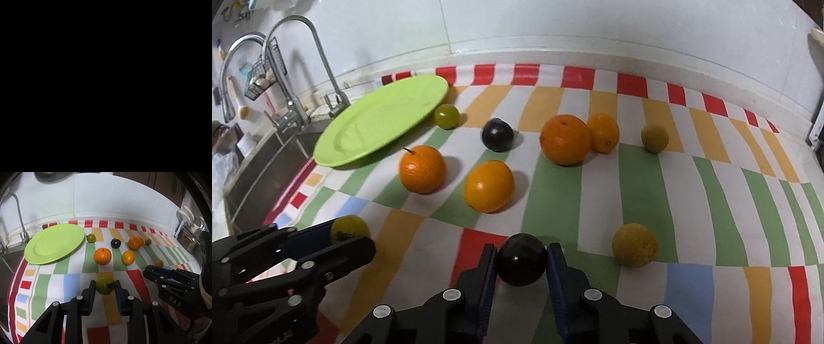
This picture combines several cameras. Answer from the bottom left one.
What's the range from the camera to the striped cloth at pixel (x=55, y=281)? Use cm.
14.5 cm
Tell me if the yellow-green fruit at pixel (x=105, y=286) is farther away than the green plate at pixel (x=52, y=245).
no
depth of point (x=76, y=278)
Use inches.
6.2 in
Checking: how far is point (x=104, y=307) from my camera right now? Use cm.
12.7 cm
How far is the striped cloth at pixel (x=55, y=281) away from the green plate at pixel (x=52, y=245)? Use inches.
5.0 in
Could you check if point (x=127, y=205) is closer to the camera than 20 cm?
no
